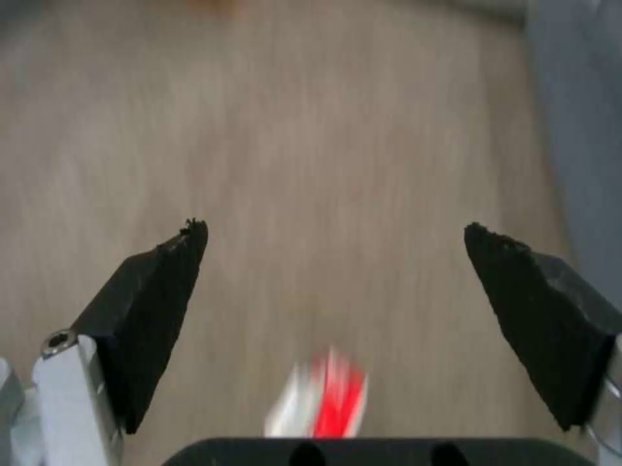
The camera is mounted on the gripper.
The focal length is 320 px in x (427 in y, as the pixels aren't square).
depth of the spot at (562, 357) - 8 centimetres
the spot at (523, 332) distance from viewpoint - 9 centimetres
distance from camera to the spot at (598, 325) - 7 centimetres
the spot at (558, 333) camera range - 8 centimetres
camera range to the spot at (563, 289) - 8 centimetres
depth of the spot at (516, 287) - 9 centimetres
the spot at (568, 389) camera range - 8 centimetres
